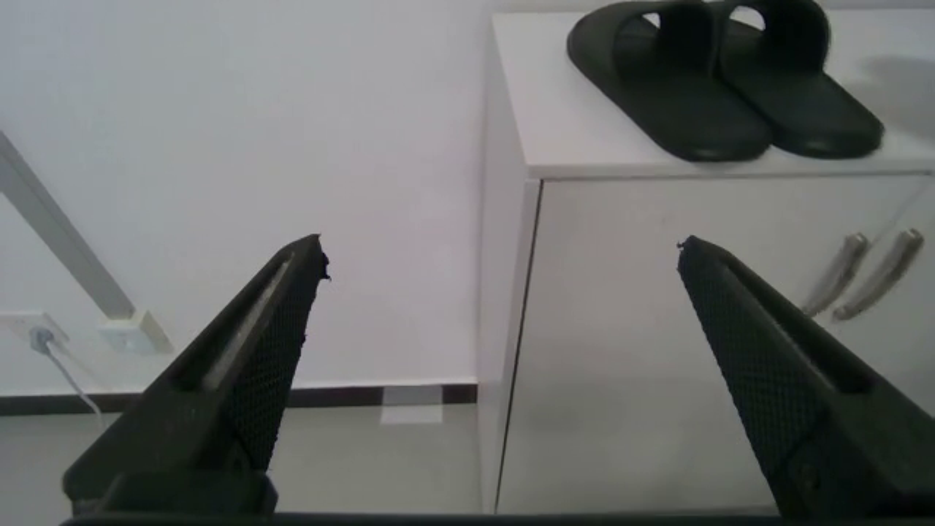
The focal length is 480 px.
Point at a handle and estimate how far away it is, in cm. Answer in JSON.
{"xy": [910, 240], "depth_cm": 27.5}
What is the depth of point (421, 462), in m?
0.764
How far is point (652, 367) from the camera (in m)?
0.353
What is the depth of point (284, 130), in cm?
46.2
